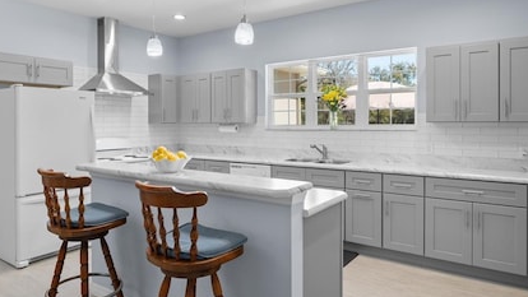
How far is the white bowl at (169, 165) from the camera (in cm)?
267.6
